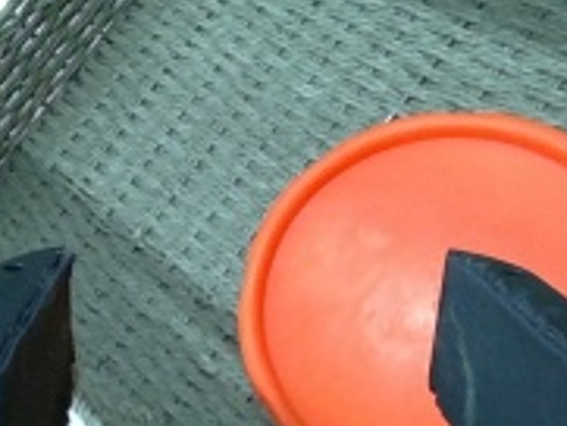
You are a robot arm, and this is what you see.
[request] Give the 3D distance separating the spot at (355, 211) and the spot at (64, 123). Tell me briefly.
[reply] 195 millimeters or so.
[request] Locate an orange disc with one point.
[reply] (396, 327)
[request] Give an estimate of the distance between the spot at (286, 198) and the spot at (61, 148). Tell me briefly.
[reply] That's roughly 160 millimeters.
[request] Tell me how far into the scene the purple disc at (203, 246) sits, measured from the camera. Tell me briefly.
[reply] No purple disc in view, so I can't say.
